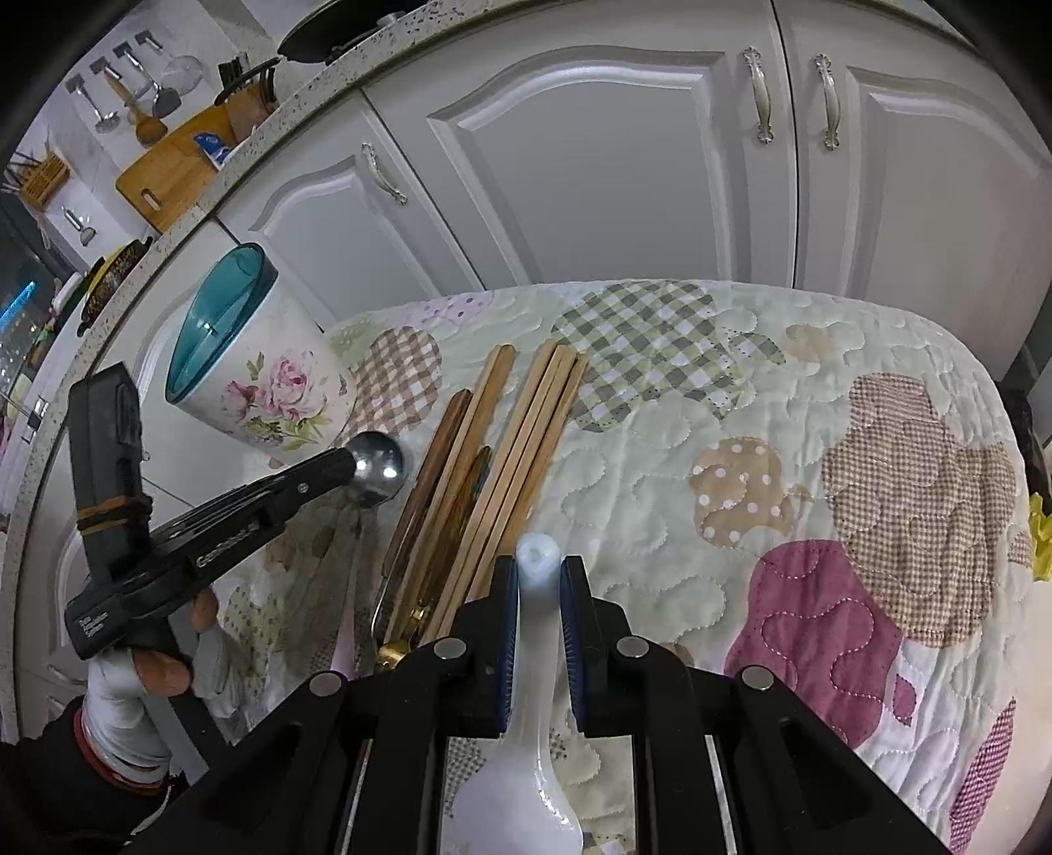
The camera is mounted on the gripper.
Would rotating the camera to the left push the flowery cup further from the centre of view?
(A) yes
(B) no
B
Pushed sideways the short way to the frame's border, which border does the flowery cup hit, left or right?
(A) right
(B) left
B
